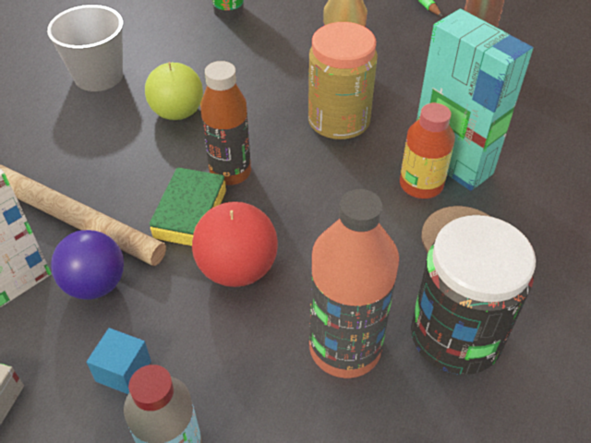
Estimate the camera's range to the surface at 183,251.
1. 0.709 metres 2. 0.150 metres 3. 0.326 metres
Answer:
1.
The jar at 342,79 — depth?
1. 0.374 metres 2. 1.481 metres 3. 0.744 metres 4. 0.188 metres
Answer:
3.
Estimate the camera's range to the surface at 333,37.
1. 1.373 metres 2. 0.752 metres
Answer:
2.
